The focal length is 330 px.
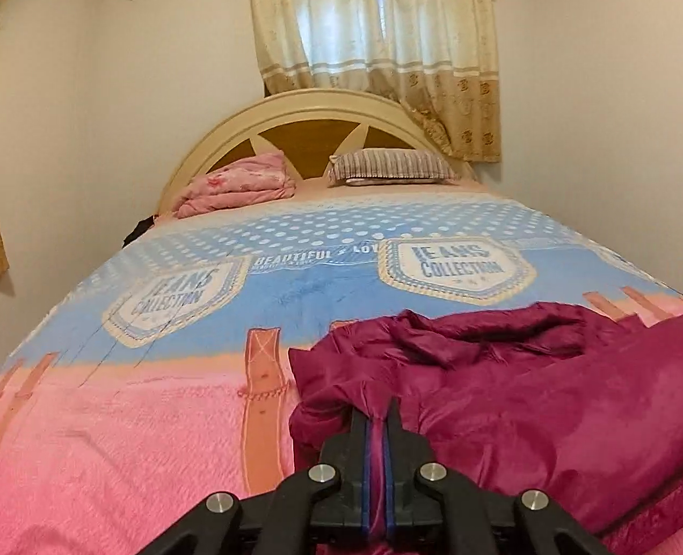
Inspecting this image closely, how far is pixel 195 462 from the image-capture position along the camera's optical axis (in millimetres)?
260

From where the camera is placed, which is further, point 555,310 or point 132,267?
point 132,267

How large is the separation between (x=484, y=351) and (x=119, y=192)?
2.288 m

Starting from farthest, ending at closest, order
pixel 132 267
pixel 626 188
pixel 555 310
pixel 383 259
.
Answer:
1. pixel 626 188
2. pixel 132 267
3. pixel 383 259
4. pixel 555 310

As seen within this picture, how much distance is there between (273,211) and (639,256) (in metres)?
1.741

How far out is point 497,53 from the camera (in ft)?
5.120

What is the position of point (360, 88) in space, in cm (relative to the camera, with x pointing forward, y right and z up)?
(167.3, 8.4, 109.0)

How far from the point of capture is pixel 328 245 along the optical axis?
779 mm

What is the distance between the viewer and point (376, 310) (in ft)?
1.629

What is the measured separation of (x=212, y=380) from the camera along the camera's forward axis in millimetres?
371

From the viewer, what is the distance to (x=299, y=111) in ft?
5.522

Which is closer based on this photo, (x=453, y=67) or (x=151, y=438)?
(x=151, y=438)

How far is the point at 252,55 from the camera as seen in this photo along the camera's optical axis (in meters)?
1.571

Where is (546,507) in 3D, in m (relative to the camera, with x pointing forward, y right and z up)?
(0.051, 0.047, -0.052)

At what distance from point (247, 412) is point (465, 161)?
191.7 centimetres

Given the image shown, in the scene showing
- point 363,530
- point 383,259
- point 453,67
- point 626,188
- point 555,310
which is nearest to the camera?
point 363,530

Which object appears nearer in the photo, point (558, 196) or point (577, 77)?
point (577, 77)

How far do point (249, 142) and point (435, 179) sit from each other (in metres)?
1.039

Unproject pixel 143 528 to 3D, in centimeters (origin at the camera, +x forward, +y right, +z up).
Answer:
(18.5, -18.2, -20.6)

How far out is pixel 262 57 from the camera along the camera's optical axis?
156.0cm

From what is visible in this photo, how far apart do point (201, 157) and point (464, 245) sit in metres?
1.628

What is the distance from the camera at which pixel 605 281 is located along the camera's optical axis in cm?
53.6

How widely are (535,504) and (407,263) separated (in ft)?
1.992
